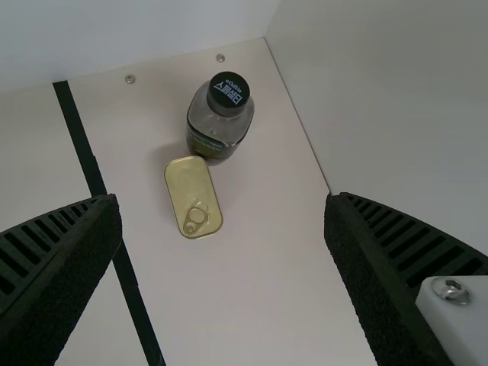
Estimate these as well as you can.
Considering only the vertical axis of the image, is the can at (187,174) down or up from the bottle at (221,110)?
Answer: Down
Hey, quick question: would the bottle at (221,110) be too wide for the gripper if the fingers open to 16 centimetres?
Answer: No
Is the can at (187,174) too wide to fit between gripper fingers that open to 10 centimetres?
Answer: No
